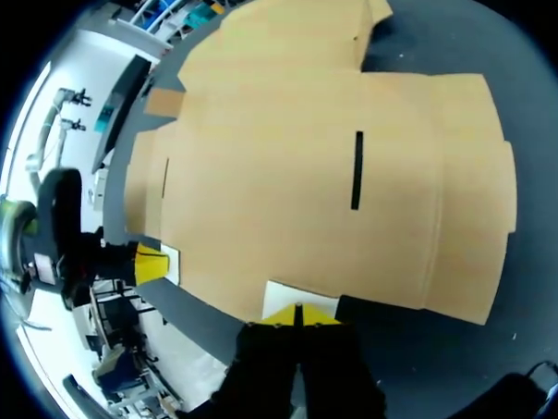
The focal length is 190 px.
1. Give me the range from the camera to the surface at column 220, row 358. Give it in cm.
13.0 centimetres
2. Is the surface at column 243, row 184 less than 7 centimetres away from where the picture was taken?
no
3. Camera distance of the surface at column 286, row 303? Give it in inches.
4.2 inches
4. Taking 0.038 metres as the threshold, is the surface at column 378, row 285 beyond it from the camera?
yes
